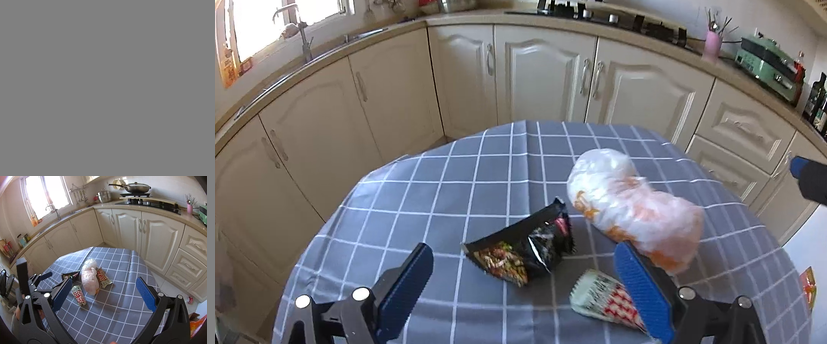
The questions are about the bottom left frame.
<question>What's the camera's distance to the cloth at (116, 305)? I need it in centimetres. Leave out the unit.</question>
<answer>17.9</answer>
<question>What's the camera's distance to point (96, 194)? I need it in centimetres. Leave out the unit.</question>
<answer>146.8</answer>
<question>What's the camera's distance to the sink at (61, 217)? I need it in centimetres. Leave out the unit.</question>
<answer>128.6</answer>
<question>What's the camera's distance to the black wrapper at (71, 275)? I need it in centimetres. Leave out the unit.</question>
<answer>28.0</answer>
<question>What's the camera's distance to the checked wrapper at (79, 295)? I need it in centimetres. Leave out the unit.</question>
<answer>21.3</answer>
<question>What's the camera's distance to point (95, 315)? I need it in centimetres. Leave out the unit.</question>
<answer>16.9</answer>
